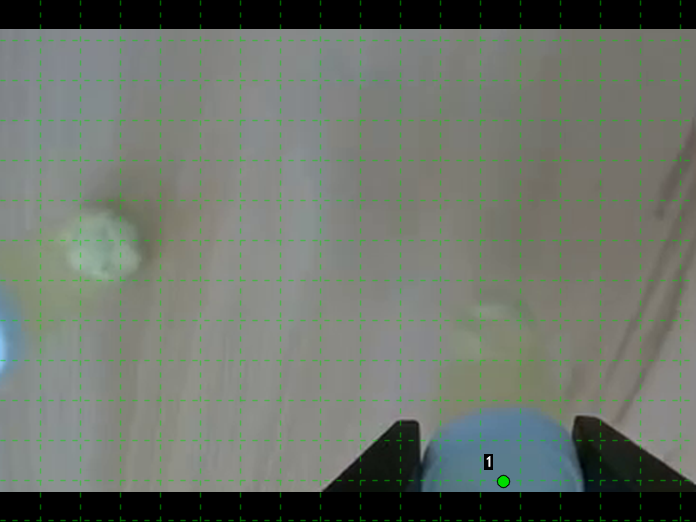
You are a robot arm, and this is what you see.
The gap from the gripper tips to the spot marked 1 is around 0.018 m.
